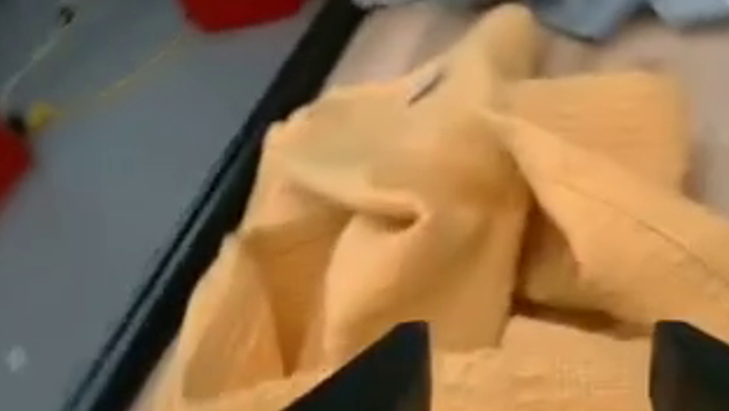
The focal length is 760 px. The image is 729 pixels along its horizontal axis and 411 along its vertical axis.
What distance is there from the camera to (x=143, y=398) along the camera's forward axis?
33.7cm

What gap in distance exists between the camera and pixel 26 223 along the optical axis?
218.4 cm

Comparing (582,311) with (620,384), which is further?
(582,311)

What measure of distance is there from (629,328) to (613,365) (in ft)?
0.157

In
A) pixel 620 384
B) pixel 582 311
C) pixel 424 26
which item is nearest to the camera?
pixel 620 384

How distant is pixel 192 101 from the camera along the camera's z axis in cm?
230.5

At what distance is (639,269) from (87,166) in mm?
2247

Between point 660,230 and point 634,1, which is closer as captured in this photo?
point 660,230

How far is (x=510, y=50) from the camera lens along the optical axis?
1.145 ft

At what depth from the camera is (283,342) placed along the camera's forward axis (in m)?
0.278

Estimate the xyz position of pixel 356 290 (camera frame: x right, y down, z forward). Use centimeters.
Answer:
(-0.2, 2.7, 23.5)

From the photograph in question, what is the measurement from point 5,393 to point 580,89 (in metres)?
1.679

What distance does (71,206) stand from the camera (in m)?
2.146

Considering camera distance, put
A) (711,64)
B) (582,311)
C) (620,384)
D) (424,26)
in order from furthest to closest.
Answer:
(424,26)
(711,64)
(582,311)
(620,384)

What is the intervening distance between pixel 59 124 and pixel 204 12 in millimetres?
596

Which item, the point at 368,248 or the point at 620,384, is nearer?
the point at 620,384

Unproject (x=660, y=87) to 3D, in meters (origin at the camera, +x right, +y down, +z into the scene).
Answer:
(0.110, -0.044, 0.271)

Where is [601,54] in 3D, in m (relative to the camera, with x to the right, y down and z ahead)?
(0.120, -0.076, 0.371)

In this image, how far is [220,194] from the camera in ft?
1.338

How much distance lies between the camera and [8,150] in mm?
2553

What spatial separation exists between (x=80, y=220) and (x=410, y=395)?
2118 millimetres

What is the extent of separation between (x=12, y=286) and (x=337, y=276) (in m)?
1.942

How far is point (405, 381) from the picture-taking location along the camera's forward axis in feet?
0.270
